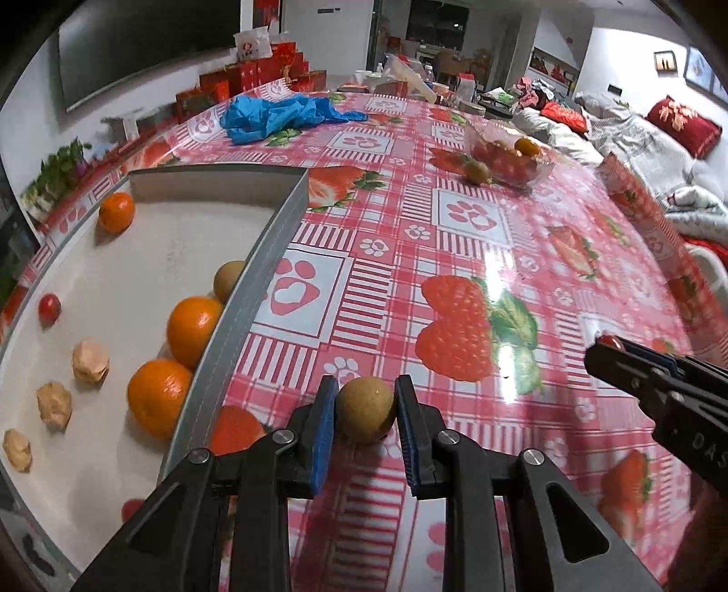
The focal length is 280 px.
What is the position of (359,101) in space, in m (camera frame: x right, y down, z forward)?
(-0.014, -0.413, 0.442)

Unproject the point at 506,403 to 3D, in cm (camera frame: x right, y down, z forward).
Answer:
(7.6, 5.0, 13.3)

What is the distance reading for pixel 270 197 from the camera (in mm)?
202

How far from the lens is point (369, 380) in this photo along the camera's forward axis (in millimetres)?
109

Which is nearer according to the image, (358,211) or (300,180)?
(300,180)

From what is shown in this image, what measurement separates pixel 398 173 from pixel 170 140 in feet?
0.966

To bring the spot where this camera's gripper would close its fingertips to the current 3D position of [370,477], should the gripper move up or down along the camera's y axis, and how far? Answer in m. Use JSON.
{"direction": "down", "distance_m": 0.039}

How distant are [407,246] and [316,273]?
0.226ft

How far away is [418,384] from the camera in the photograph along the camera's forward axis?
13.7 centimetres

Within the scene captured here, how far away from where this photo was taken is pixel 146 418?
8.3 centimetres

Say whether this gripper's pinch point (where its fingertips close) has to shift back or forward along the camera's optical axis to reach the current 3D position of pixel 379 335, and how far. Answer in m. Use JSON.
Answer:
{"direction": "forward", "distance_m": 0.021}

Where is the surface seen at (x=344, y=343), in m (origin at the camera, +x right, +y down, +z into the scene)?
(-0.012, 0.017, 0.146)

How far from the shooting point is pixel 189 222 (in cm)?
18.7

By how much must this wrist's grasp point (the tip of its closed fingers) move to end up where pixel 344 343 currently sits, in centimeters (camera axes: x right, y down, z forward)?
(-1.1, -1.8, 1.6)

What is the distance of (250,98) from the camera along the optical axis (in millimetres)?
337

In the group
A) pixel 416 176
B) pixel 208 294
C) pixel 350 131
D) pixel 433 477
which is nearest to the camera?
pixel 433 477

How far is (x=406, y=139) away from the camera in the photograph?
32.6 cm

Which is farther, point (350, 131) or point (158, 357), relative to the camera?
point (350, 131)

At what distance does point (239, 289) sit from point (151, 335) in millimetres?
73

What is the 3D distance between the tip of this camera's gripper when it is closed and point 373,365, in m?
0.013

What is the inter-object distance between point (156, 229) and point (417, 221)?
220 mm

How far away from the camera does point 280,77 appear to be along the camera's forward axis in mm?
1675

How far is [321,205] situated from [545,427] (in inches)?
8.84

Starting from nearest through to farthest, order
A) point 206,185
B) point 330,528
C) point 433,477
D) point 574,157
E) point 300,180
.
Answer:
point 433,477
point 330,528
point 300,180
point 206,185
point 574,157

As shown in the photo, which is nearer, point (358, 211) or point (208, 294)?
point (208, 294)

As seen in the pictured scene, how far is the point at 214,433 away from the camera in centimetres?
11.0

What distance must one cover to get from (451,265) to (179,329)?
0.169 m
